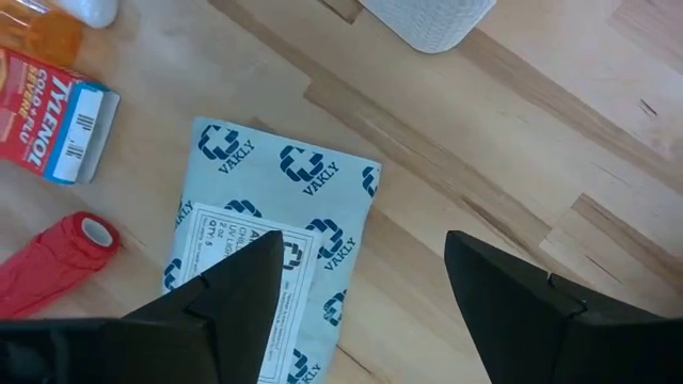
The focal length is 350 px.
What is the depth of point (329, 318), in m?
0.21
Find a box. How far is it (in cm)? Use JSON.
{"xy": [53, 117], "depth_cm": 24.0}
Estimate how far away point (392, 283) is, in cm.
23.6
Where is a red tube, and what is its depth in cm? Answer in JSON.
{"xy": [53, 261], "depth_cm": 23.3}
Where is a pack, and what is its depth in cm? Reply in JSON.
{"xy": [288, 197], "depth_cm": 19.8}
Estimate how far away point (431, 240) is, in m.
0.23
